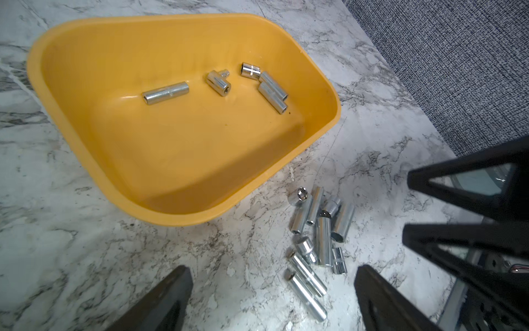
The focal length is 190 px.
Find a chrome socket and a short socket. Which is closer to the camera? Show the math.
Chrome socket: at (160, 94), depth ≈ 18.5 cm
Short socket: at (250, 71), depth ≈ 24.9 cm
Depths: 18.5 < 24.9
Closer: chrome socket
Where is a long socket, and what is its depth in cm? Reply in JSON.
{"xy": [324, 247], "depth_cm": 19.3}
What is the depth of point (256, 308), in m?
0.15
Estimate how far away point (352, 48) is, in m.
0.46
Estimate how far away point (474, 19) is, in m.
0.42
